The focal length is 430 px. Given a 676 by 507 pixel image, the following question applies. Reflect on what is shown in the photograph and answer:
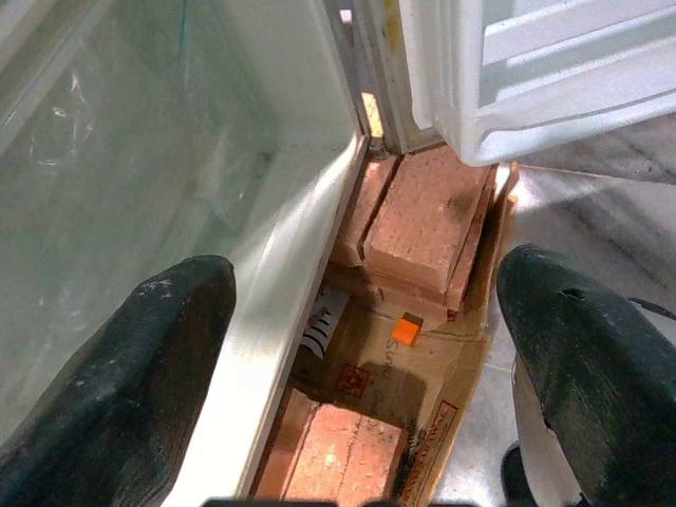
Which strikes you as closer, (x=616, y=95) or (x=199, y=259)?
(x=199, y=259)

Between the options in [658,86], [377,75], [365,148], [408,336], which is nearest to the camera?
[658,86]

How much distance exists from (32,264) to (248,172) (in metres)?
0.231

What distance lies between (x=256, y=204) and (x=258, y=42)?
0.157 metres

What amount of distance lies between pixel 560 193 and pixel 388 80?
0.434 m

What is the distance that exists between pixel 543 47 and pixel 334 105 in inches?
8.20

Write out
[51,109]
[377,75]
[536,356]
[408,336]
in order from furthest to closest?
[408,336]
[377,75]
[51,109]
[536,356]

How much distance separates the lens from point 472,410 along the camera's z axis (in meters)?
0.571

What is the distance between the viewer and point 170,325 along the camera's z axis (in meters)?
0.066

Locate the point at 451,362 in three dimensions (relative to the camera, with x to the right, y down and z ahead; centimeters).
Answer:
(14.7, 14.5, 57.3)

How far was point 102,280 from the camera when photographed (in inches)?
12.47

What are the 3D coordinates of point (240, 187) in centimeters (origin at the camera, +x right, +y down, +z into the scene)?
(-10.7, -7.1, 44.3)

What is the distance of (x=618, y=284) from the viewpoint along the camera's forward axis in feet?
1.977

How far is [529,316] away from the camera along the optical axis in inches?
3.37

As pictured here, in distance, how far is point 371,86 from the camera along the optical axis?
39.5cm

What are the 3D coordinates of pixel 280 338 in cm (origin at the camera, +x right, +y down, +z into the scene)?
(-5.7, 7.6, 38.8)

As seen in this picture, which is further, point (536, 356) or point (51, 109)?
point (51, 109)

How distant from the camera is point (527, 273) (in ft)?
0.289

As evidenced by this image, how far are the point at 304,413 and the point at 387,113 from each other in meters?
0.325

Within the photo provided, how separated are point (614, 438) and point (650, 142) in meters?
0.800

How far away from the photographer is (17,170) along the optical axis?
0.237 metres

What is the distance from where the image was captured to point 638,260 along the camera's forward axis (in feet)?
2.007

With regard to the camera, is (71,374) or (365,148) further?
(365,148)
